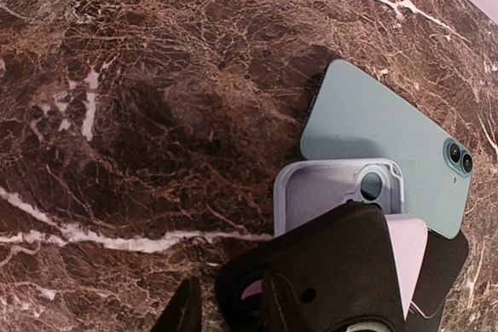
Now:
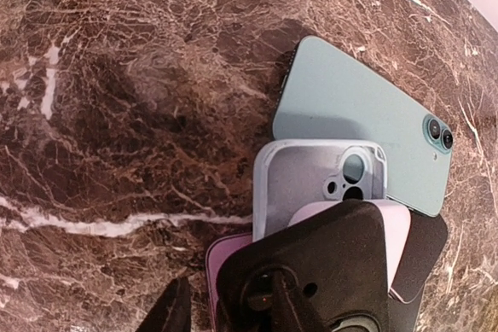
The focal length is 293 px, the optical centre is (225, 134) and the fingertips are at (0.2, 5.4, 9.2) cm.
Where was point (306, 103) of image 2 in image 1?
[332, 126]
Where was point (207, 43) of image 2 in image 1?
[240, 70]
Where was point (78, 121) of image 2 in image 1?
[118, 143]
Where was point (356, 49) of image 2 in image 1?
[379, 72]
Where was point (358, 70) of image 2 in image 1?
[381, 92]
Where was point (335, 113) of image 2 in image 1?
[359, 135]
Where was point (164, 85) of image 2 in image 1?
[199, 110]
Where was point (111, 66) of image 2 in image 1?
[149, 91]
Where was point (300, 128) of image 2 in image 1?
[326, 150]
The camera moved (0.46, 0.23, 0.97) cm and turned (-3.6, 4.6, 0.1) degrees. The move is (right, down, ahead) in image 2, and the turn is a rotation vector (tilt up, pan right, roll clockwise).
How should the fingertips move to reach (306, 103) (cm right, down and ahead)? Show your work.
Match in image 1: (332, 126)
Lens distortion: small
Without the rotation = (332, 126) rotated by (3.6, -4.6, -0.1) degrees = (306, 108)
Disparity in y = 108 − 103 = 5 px, too small to triangulate
Depth by eye ≈ 14.9 cm
Right of the camera ≈ 4.3 cm
Down from the camera ≈ -1.6 cm
From the fingertips = (right, down, depth) − fingertips = (4.3, -1.6, 14.9) − (0.2, 5.4, 9.2) = (4.1, -7.0, 5.7) cm
Between the fingers? no
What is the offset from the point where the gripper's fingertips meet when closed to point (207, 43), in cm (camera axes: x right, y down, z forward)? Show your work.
Match in image 1: (240, 70)
Lens distortion: small
Without the rotation = (240, 70) rotated by (3.6, -4.6, -0.1) degrees = (216, 50)
Disparity in x = 216 − 207 = 9 px, too small to triangulate
Depth by eye ≈ 15.5 cm
Right of the camera ≈ -1.0 cm
Down from the camera ≈ -5.0 cm
From the fingertips = (right, down, depth) − fingertips = (-1.0, -5.0, 15.5) − (0.2, 5.4, 9.2) = (-1.2, -10.4, 6.3) cm
Between the fingers? no
